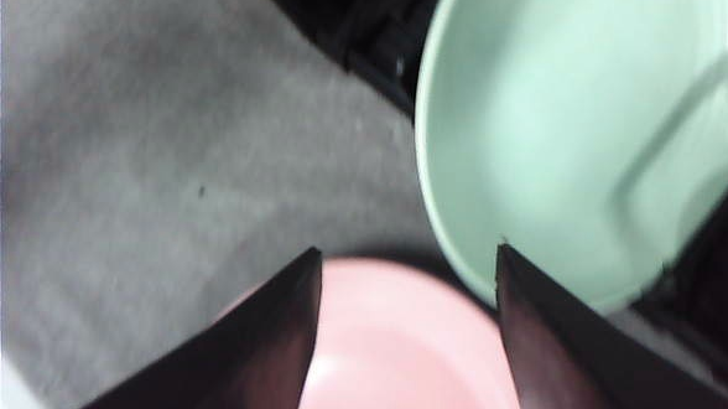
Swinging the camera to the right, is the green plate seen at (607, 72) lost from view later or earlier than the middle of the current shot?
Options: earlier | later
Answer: later
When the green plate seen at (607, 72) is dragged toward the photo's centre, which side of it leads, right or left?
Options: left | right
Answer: left
